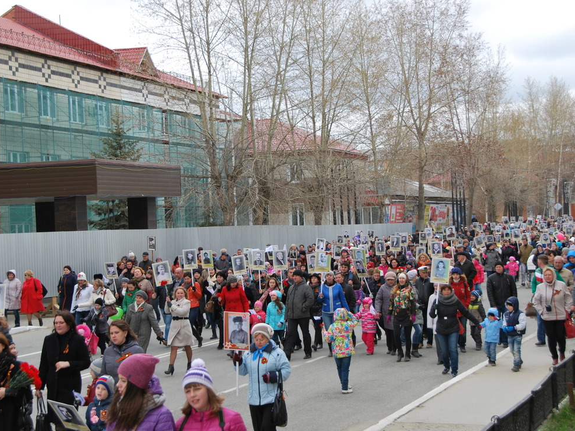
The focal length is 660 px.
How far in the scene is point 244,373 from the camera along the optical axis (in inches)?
268

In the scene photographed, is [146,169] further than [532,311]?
Yes

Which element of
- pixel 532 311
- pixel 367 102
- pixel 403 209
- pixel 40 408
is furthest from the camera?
pixel 403 209

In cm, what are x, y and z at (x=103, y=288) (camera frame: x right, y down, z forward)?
(-388, 155, 1397)

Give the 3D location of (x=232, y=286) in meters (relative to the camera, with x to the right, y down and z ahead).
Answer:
(-1.06, 1.37, 12.89)

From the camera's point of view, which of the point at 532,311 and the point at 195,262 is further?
the point at 195,262

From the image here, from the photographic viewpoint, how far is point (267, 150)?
33750 mm

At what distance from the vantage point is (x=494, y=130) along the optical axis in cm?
4846

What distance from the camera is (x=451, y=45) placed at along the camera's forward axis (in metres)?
44.4

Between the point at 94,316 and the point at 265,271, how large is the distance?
32.5 feet

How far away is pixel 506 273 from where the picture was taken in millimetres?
12881

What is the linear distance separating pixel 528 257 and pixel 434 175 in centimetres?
3244

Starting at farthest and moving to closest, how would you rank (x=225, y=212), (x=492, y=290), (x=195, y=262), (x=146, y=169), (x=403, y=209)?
(x=403, y=209) → (x=225, y=212) → (x=146, y=169) → (x=195, y=262) → (x=492, y=290)

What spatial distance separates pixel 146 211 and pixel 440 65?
24.9 meters

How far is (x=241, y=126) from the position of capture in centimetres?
3409

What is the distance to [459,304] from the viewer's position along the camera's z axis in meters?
10.6

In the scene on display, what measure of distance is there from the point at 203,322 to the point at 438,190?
60281mm

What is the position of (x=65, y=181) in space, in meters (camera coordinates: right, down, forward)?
(-7.91, -1.22, 23.60)

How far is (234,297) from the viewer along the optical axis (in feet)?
42.2

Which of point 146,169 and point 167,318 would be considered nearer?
point 167,318

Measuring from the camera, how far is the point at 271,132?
33.5 m

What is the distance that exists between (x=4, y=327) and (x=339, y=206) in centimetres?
3310

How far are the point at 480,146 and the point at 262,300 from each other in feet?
112
